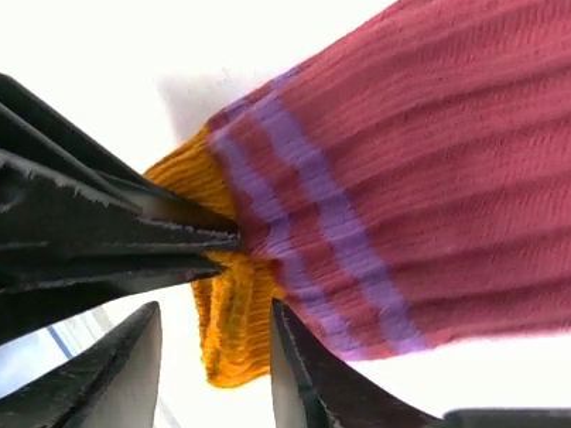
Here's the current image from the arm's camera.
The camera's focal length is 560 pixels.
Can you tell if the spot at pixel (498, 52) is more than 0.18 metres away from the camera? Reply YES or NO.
NO
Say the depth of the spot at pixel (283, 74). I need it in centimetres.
About 14.1 centimetres.
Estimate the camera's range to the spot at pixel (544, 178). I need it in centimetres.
Around 11.3 centimetres.
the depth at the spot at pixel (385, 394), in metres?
Roughly 0.086 metres from the viewpoint.
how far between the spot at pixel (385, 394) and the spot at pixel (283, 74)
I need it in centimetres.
They're about 8.5 centimetres apart.
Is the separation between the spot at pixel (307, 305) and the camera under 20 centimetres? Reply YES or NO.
YES
